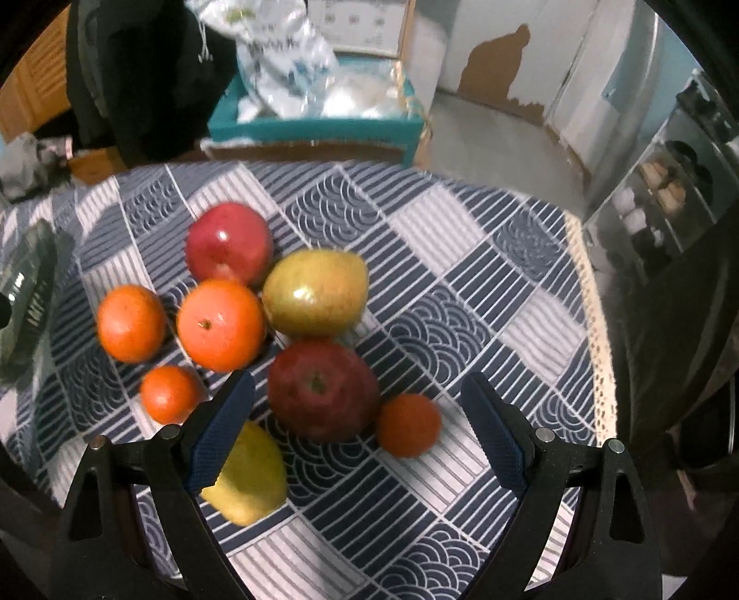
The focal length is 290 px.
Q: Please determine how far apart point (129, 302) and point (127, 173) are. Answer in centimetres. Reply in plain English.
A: Best guess: 22.8 cm.
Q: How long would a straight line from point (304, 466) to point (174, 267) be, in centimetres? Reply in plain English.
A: About 21.0 cm, straight-line.
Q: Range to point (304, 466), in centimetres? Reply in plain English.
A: It's 17.6 cm away.
